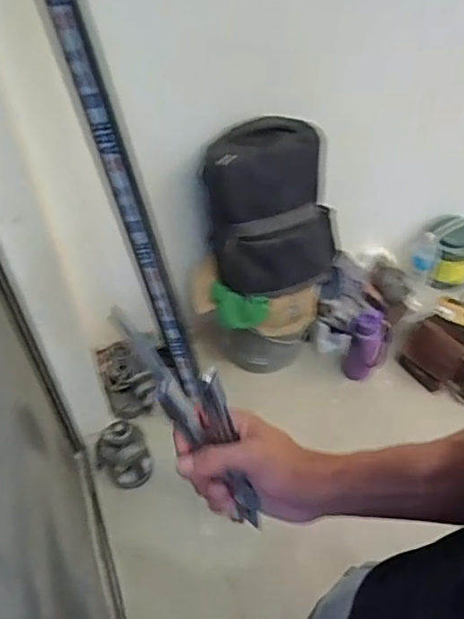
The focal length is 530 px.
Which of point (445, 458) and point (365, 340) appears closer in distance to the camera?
point (445, 458)

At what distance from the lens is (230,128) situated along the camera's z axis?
1.341 m

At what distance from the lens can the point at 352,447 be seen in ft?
5.340

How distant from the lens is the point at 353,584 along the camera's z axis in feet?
1.811

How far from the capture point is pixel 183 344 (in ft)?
3.547

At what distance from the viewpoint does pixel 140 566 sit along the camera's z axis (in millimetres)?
1288

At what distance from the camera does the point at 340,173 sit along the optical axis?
4.948ft

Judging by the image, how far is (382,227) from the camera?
181.4cm

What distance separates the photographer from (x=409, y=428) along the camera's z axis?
1650 mm

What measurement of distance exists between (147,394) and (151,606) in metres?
0.615

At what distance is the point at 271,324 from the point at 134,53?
2.418 feet

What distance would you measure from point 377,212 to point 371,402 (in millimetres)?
617

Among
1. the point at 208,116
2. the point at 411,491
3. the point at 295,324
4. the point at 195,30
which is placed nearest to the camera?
the point at 411,491

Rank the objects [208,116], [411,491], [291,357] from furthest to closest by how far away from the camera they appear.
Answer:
[291,357] → [208,116] → [411,491]

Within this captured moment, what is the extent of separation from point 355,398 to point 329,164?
72.3cm

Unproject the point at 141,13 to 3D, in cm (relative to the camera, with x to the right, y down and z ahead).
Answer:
(-15.3, -50.0, 94.3)

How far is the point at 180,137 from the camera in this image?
1421 mm

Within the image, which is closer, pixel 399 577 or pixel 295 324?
pixel 399 577

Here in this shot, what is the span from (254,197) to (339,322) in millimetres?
508

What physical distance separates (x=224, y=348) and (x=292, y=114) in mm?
713

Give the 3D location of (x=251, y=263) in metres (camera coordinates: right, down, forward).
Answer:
(0.050, -0.116, 1.373)

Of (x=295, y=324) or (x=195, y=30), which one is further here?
(x=295, y=324)

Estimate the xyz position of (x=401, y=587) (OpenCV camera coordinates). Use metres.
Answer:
(0.133, 0.216, 0.398)
